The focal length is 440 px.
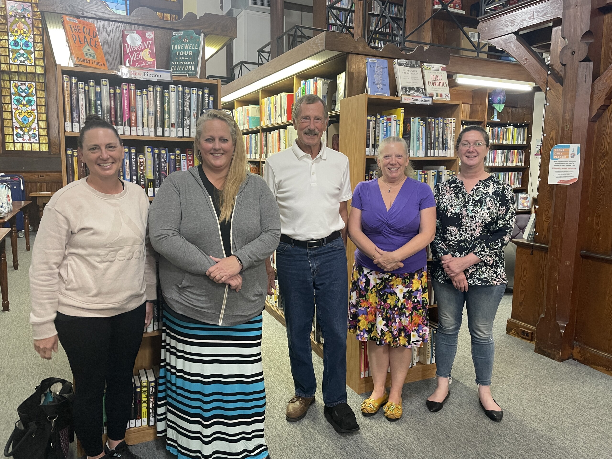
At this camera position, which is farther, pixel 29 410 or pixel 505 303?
pixel 505 303

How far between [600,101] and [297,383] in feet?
9.22

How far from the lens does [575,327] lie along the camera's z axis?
3359 millimetres

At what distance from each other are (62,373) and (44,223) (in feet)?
5.99

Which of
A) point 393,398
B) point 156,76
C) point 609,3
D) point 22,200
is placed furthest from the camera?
point 22,200

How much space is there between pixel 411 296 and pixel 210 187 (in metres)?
1.27

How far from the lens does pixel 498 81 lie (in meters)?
6.05

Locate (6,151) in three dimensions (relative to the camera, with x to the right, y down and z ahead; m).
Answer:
(-6.19, -1.62, 9.03)

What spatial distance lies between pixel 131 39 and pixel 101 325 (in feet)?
4.93

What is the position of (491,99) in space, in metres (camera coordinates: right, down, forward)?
(2.99, -2.10, 7.05)

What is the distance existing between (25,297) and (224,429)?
3868 millimetres

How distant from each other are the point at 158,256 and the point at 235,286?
0.44m

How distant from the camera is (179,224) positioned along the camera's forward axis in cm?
179

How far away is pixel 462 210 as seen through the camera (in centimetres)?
242

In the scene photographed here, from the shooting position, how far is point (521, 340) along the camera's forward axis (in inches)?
148

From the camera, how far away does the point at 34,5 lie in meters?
9.01

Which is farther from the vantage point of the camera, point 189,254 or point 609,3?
point 609,3

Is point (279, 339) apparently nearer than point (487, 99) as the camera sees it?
Yes

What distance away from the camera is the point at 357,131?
114 inches

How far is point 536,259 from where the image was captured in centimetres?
376

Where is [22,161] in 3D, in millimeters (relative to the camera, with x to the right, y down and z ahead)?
(-5844, -1403, 9008)

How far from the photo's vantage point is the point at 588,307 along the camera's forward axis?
3293mm

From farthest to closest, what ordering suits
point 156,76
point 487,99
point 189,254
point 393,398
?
point 487,99, point 393,398, point 156,76, point 189,254
